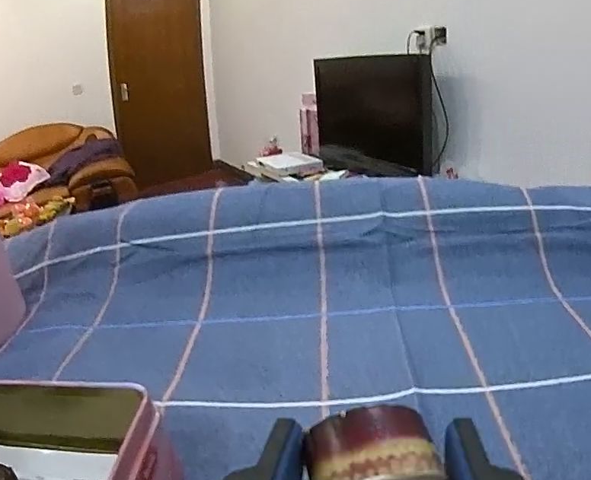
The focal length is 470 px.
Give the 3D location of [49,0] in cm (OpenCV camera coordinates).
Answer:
(-224.4, -218.1, 332.1)

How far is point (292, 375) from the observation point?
25.9 centimetres

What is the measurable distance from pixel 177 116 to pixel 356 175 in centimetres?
282.4

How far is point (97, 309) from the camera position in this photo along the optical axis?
1.175 ft

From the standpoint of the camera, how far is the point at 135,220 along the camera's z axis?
405mm

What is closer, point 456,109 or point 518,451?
point 518,451

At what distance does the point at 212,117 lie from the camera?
4395mm

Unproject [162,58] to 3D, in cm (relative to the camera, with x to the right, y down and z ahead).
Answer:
(-127.0, -170.1, 400.0)

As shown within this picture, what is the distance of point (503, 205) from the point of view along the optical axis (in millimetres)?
358

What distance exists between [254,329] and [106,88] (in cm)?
416.0

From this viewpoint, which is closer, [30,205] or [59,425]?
[59,425]

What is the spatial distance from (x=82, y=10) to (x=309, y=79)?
2510 millimetres

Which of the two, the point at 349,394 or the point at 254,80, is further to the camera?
the point at 254,80

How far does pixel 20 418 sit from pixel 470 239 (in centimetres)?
33.7

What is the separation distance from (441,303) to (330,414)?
134 mm

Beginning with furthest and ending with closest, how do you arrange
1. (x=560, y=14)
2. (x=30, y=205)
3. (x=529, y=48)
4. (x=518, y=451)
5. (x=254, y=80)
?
(x=254, y=80)
(x=30, y=205)
(x=529, y=48)
(x=560, y=14)
(x=518, y=451)

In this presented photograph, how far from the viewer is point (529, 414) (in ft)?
0.663

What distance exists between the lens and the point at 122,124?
399.7 cm

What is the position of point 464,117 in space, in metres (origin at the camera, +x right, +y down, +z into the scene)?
(0.579, -0.452, 1.543)

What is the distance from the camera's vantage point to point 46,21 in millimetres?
3371

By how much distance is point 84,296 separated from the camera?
0.379m

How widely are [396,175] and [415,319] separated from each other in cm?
145.9

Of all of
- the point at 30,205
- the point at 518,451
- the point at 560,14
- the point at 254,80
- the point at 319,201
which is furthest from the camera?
the point at 254,80
